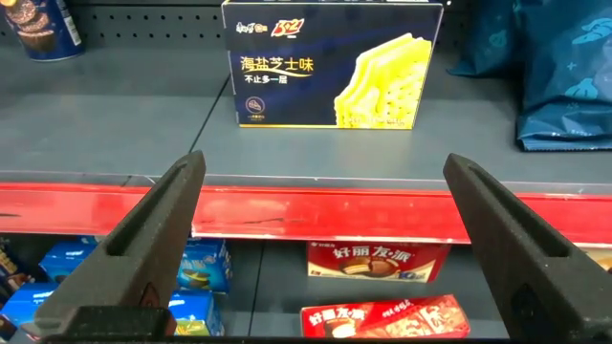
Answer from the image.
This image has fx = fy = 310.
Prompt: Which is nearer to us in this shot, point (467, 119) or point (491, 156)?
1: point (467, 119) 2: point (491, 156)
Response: 2

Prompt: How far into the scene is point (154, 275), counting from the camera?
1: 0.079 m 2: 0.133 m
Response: 1

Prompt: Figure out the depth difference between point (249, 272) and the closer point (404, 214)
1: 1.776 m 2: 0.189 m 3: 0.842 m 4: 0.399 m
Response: 4

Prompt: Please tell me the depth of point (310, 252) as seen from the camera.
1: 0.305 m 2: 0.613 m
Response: 2

